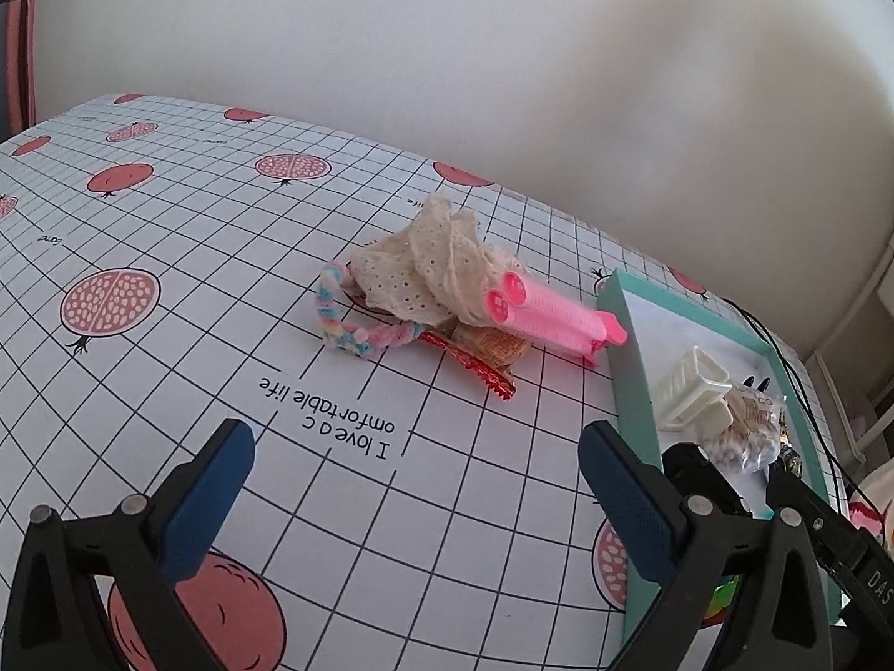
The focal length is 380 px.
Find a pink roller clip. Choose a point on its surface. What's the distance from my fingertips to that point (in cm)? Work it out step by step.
Where the fingertips would meet: at (414, 413), depth ≈ 13.1 cm
Pink roller clip: at (525, 308), depth ≈ 16.2 cm
Forward = object depth − fingertip depth = 16.2 − 13.1 = 3.1 cm
Right of the fingertips ≈ 4.8 cm
Down from the fingertips ≈ -3.7 cm
Straight-line distance = √(forward² + right² + down²) = √(3.1² + 4.8² + (-3.7)²) = 6.8 cm
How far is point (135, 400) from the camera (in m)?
0.140
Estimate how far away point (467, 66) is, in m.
0.377
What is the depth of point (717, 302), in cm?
35.5
